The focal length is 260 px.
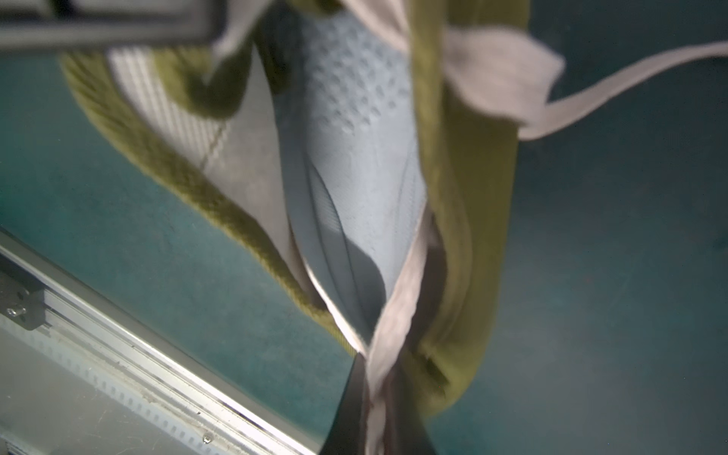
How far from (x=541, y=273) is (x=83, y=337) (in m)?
0.42

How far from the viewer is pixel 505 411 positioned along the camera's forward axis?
178mm

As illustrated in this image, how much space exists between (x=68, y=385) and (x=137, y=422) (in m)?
0.10

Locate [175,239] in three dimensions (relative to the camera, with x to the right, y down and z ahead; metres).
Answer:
(-0.142, 0.010, 0.189)

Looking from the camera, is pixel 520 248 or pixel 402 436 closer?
pixel 402 436

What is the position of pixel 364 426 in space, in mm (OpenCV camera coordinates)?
(-1, 50, 68)

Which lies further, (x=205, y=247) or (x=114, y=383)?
(x=114, y=383)

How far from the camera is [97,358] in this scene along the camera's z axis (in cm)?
27.5

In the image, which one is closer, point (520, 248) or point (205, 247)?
point (520, 248)

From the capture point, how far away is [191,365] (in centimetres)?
24.4

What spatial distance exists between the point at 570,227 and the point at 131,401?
0.45 m

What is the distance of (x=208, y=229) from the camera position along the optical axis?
7.04 inches

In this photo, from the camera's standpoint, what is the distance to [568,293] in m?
0.14

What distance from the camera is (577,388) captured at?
15.9 centimetres

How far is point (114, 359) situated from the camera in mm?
268

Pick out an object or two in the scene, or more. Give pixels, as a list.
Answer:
- pale blue insole (355,158)

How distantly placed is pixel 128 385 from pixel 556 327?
1.341 ft

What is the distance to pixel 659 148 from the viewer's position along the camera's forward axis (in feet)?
0.35
